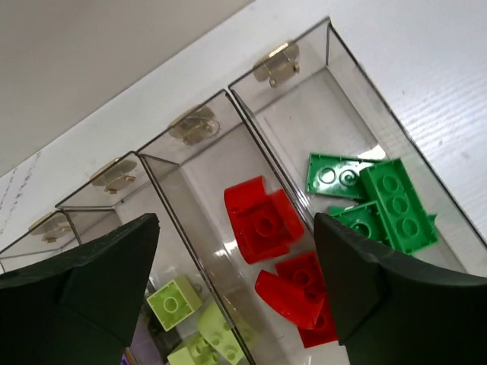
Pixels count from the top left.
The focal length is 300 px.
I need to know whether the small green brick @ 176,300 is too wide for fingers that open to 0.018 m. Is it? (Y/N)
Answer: Y
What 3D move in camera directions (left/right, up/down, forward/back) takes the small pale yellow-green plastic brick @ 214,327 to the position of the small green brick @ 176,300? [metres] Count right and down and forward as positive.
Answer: [-0.031, -0.019, +0.006]
